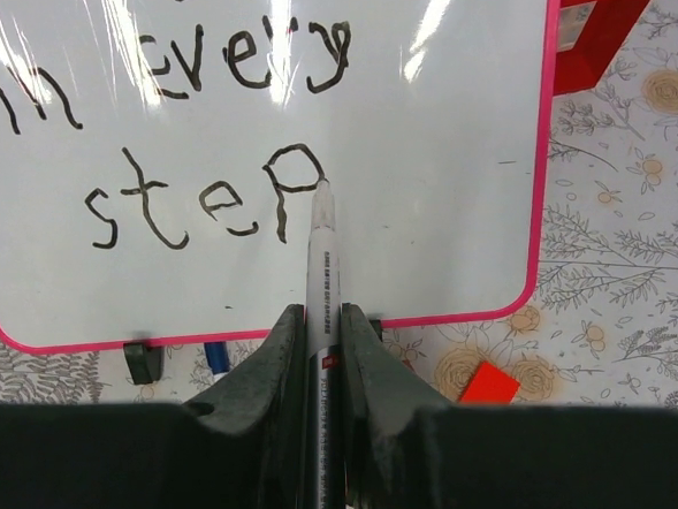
<question>The point at column 362, row 134 — depth?
1) 126 mm
2) 30 mm
3) 62 mm
4) 257 mm</question>
<answer>4</answer>
<question>Between the point at column 548, row 9 and the point at column 608, row 258, which is at greater depth?
1) the point at column 608, row 258
2) the point at column 548, row 9</question>
<answer>1</answer>
<question>What's the camera depth reading for the point at column 375, row 318?
1) 594 mm
2) 312 mm</question>
<answer>2</answer>
<question>Tell me the distance from the camera to the point at column 462, row 115.
1) 252 mm
2) 147 mm</question>
<answer>1</answer>
<question>Give the depth of the point at column 532, row 141 relative to the camera.
1) 106 mm
2) 165 mm
3) 68 mm
4) 258 mm</question>
<answer>4</answer>
